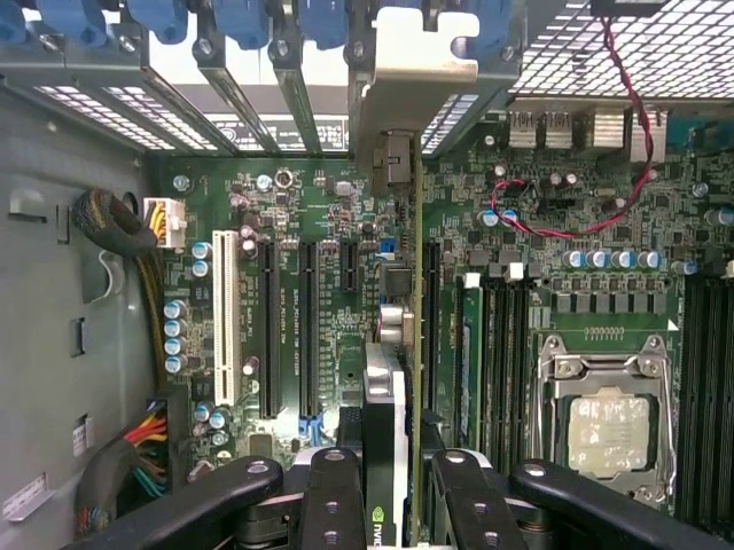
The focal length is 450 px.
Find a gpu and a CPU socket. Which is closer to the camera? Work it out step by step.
Gpu: pixel (387, 447), depth ≈ 12.4 cm
CPU socket: pixel (608, 430), depth ≈ 23.6 cm
Compare the depths: 12.4 < 23.6
Closer: gpu
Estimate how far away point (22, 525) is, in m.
0.143
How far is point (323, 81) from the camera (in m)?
0.134
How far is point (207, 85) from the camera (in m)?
0.135
